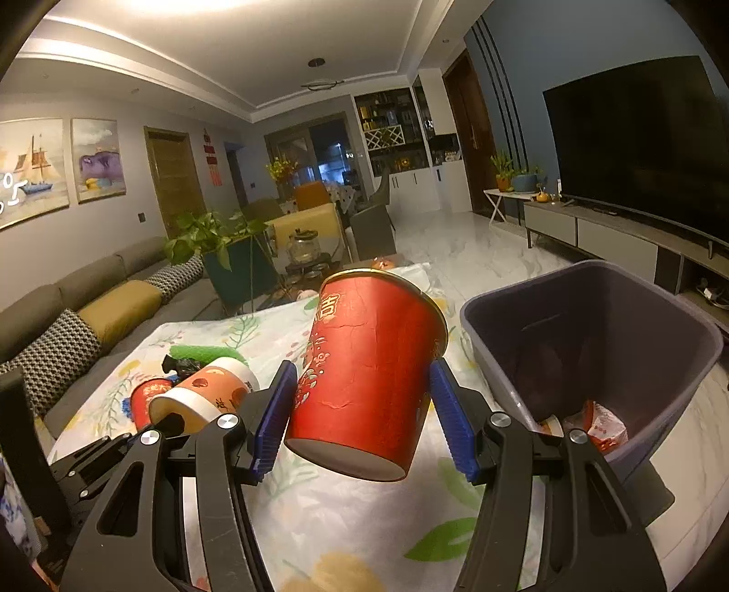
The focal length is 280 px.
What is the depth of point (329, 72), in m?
3.179
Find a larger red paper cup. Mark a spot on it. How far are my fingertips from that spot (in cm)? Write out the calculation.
Where the fingertips would meet: pixel (366, 376), depth ~ 12.9 cm
Larger red paper cup: pixel (365, 378), depth ~ 9.6 cm
Forward = object depth - fingertip depth = 9.6 - 12.9 = -3.3 cm
Right of the fingertips ~ -0.1 cm
Down from the fingertips ~ -0.9 cm
Total distance = sqrt(forward**2 + right**2 + down**2) = sqrt((-3.3)**2 + (-0.1)**2 + (-0.9)**2) = 3.4 cm
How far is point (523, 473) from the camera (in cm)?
5.1
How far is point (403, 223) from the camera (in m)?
4.076
